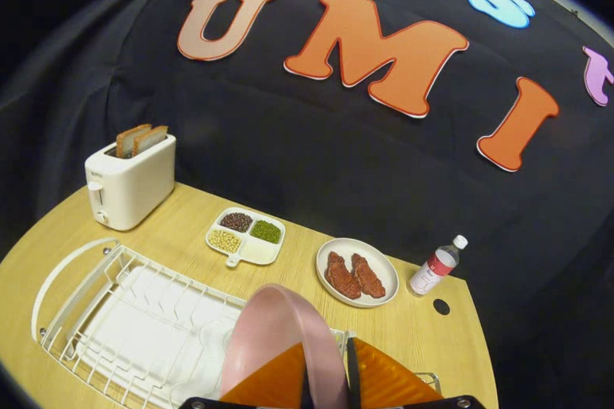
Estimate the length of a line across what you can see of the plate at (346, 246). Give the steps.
True size ~ 19.5 cm
Opposite edges: (317, 254), (396, 293)
Size in the image = sqrt((396 - 317)**2 + (293 - 254)**2) = 88 px
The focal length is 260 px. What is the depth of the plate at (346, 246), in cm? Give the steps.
Distance = focal length * true size / size in the image = 260 * 19.5 / 88 = 57.6 cm
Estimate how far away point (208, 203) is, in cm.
57.6
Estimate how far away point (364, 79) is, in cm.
46.6
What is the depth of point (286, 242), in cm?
57.2
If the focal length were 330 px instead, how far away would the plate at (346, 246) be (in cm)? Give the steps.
Distance = focal length * true size / size in the image = 330 * 19.5 / 88 = 73.1 cm
